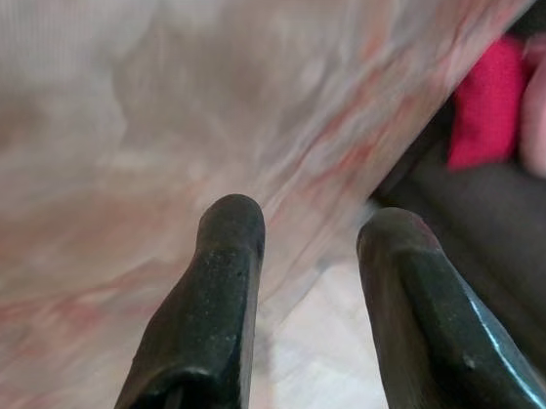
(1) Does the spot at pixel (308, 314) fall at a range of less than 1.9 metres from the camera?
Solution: Yes.
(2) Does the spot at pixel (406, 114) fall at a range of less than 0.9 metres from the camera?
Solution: Yes.
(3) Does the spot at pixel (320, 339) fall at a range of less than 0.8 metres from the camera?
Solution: No.
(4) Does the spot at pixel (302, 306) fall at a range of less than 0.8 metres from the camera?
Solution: No.
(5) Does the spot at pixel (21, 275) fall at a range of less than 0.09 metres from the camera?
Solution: No.
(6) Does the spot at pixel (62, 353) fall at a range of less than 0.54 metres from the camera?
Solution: Yes.
